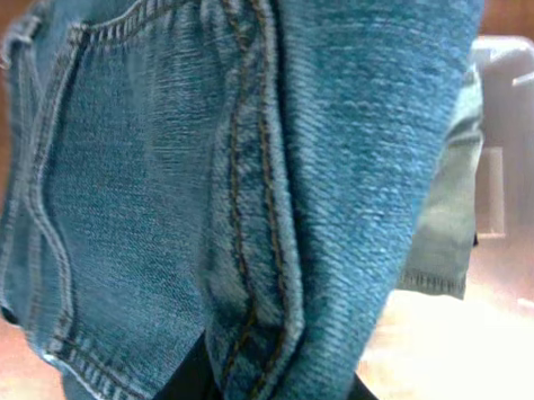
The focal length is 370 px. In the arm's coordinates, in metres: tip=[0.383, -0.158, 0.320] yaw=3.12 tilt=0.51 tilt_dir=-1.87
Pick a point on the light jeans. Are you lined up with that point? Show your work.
Light jeans: at (448, 214)
Spot straight below the gripper: (224, 240)
Error right in the image ≈ 0.217 m
Error up in the image ≈ 0.034 m
Image right, in the arm's axes = (cos(yaw), sin(yaw)) = (cos(3.12), sin(3.12)) = (-1.000, 0.022)
Image up, in the arm's axes = (-sin(yaw), cos(yaw)) = (-0.022, -1.000)
Move = error right * image right + error up * image up = 0.217 * (-1.000, 0.022) + 0.034 * (-0.022, -1.000) = (-0.218, -0.029) m
New position = tip + move = (0.383, -0.158) + (-0.218, -0.029) = (0.165, -0.187) m
Length of the move = sqrt((-0.218)^2 + (-0.029)^2) = 0.220 m
Lined up (within 0.02 m)? 0.220 >= 0.02, so no
